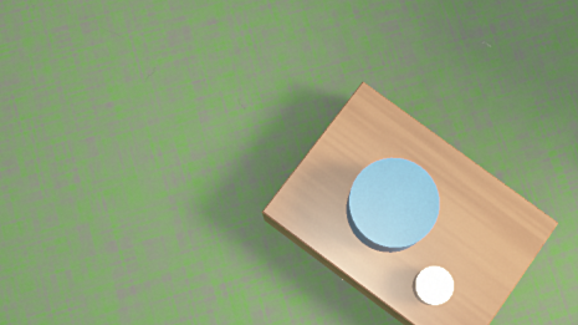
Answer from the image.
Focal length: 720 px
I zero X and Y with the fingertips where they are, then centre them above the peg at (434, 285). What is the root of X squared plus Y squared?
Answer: About 7.1 centimetres
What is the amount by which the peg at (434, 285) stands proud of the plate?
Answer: About 0.9 centimetres
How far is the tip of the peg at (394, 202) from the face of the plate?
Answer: About 1.6 centimetres
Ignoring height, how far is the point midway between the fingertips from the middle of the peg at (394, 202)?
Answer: About 8.3 centimetres
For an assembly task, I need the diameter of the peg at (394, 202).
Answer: About 3.1 centimetres
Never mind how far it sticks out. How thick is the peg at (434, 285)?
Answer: About 1.3 centimetres
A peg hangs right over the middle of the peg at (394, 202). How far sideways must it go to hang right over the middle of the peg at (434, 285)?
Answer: About 3.1 centimetres
